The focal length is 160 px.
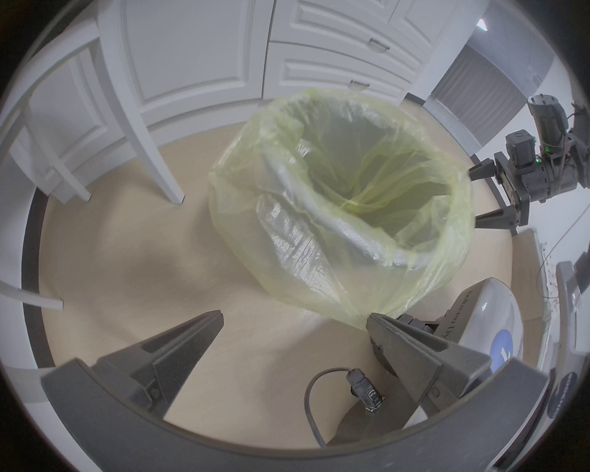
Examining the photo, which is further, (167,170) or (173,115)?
(173,115)

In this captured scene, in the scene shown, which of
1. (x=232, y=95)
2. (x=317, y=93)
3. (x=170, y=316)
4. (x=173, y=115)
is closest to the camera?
(x=317, y=93)

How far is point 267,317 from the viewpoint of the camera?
0.27 meters

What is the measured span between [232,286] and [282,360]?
168 millimetres

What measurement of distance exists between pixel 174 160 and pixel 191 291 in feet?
1.19

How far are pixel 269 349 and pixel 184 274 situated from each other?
21.2cm

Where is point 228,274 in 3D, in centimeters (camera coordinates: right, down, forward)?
(-12.5, 7.3, 28.4)

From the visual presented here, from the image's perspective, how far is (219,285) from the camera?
274mm

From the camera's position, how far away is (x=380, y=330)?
0.244 feet

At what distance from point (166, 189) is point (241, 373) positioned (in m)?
0.38

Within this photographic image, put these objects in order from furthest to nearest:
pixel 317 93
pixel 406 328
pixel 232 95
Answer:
pixel 232 95
pixel 317 93
pixel 406 328

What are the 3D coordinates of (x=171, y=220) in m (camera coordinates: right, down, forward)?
(-0.271, -0.036, 0.296)

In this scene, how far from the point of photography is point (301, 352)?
25.7cm

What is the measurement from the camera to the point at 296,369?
0.24m

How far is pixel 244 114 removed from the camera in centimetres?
43.0

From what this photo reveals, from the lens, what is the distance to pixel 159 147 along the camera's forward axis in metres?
0.36

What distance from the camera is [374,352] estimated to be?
0.27m

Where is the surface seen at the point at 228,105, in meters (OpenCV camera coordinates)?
(-0.199, -0.395, 0.375)

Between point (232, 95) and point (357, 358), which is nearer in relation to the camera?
point (357, 358)

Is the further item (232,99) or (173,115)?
(232,99)

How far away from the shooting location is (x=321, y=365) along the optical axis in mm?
252

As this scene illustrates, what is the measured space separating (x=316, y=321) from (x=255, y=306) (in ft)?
0.39

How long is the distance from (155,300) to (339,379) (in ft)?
1.30
